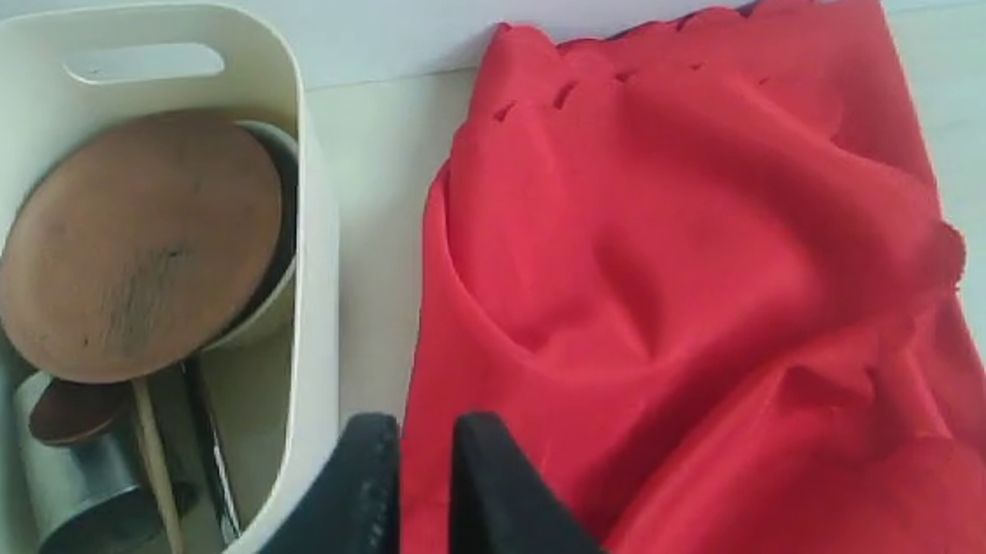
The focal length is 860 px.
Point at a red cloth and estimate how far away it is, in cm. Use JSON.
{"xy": [688, 290], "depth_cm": 41.8}
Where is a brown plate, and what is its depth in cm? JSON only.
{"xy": [141, 244], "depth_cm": 43.0}
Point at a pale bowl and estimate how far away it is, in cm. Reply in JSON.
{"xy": [281, 200], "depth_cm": 42.6}
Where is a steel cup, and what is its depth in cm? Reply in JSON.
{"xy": [83, 500], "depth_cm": 37.4}
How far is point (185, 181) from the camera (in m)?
0.443
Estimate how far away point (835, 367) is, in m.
0.367
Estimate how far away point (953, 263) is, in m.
0.388
